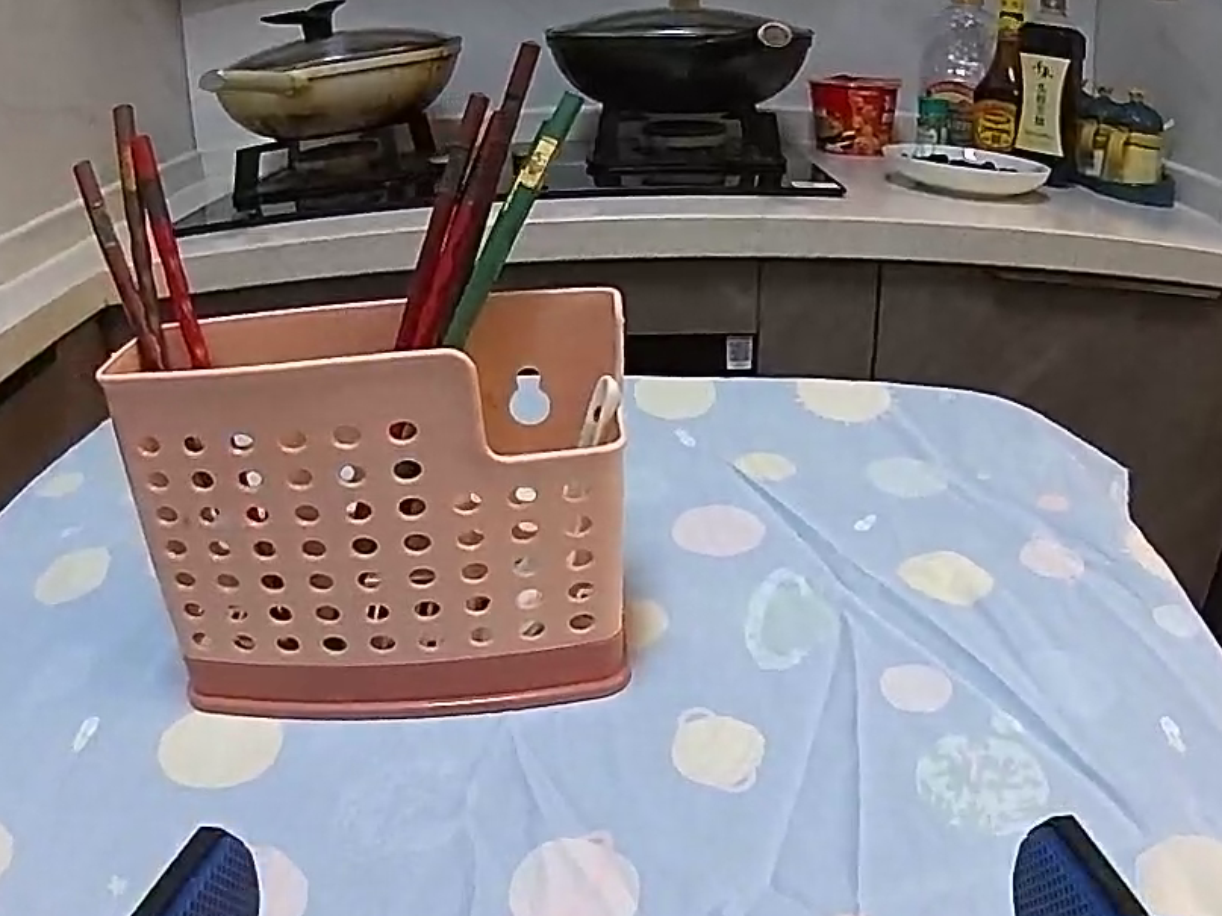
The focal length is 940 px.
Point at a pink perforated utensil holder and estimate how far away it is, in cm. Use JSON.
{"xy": [376, 532], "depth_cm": 31.6}
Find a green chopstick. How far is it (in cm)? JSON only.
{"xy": [561, 121], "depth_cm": 30.4}
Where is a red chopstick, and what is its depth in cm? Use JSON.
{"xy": [149, 168], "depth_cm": 30.7}
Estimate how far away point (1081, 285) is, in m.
0.86
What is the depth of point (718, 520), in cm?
47.5
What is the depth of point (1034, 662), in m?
0.38
